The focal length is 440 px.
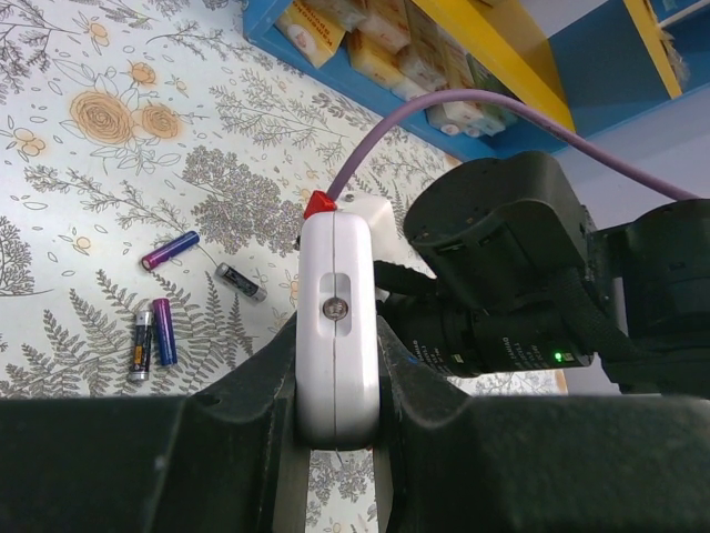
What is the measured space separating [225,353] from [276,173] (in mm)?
171

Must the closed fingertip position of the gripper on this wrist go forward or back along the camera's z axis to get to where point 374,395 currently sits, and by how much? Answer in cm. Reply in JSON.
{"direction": "back", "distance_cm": 7.1}

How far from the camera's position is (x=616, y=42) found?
2.085 ft

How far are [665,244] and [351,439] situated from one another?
183mm

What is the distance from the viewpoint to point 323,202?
0.260 metres

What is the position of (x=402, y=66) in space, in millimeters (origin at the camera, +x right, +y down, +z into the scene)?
(68, -250, 530)

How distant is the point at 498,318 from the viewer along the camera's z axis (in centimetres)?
22.7

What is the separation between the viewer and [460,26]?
1.417ft

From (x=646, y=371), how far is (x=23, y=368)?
0.301m

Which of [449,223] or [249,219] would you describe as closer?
[449,223]

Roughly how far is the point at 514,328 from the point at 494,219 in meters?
0.073

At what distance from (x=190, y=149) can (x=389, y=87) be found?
0.309m

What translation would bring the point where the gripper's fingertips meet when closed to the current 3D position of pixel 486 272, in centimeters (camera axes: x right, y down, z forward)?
(6.3, -1.7, 4.2)

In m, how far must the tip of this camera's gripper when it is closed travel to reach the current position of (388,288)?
0.129

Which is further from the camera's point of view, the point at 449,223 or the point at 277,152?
the point at 277,152

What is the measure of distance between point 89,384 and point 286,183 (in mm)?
230

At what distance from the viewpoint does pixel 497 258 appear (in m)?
0.186

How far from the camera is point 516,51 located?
21.81 inches

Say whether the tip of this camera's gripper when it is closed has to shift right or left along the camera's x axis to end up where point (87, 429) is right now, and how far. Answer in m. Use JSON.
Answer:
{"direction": "left", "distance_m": 0.018}

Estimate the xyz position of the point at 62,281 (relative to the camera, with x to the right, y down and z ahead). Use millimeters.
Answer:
(-165, 6, 250)

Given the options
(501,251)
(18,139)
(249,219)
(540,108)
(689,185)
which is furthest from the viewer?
(689,185)

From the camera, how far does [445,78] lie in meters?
0.555

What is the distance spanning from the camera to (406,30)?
51.3 cm

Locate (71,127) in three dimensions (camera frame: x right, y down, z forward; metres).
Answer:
(-0.177, -0.092, 0.278)

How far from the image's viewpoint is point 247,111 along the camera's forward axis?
391 mm

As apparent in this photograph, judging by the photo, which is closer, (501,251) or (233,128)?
(501,251)

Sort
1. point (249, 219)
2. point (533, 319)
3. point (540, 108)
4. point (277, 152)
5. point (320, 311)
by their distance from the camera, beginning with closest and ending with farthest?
point (320, 311)
point (533, 319)
point (249, 219)
point (277, 152)
point (540, 108)
